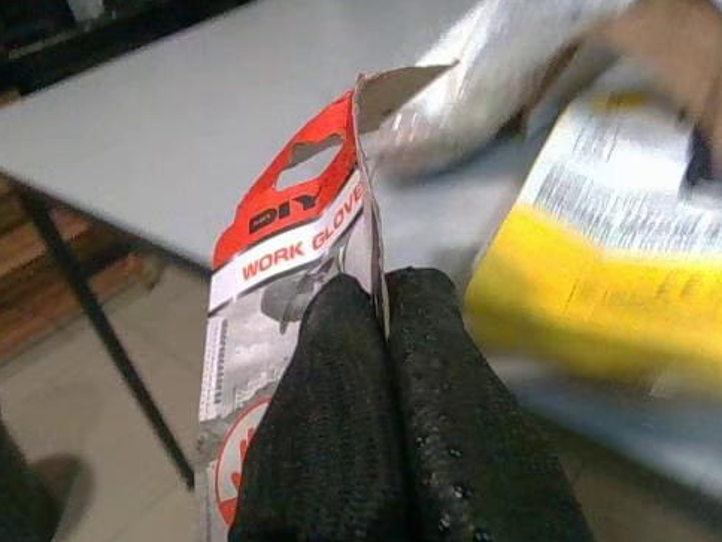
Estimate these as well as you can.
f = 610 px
Judging from the image, how far is the spot at (309, 382) from the spot at (24, 524) (cm)? Format: JSON
=> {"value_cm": 116}
Point to the yellow booklet, then give the depth in cm. Format: JSON
=> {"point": [648, 260], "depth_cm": 16}
Point to the red-and-white glove packaging card, then give the depth in cm. Format: JSON
=> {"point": [285, 291], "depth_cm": 13}
Need to know if the spot at (402, 285) is further from the camera than the spot at (182, 209). Format: JSON
=> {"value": false}
